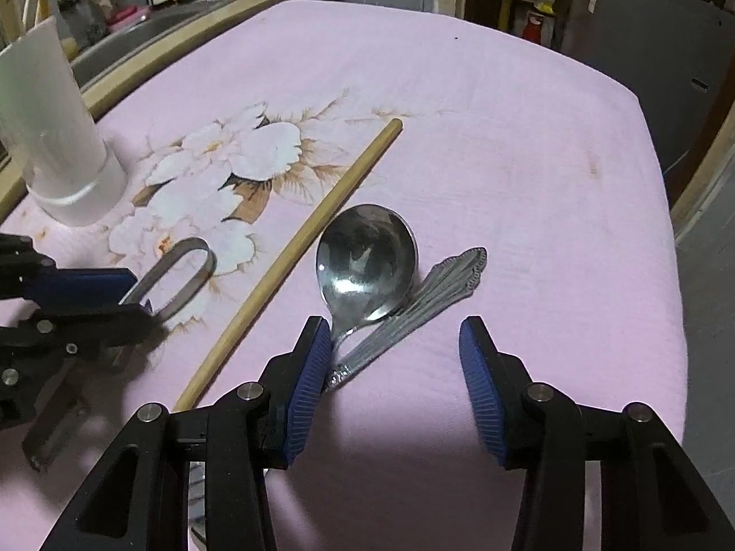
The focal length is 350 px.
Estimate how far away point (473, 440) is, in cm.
10.1
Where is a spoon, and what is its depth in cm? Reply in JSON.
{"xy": [366, 265], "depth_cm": 12.8}
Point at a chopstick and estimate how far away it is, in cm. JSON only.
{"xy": [274, 276], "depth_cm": 14.4}
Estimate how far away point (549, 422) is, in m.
0.06
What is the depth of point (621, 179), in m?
0.18
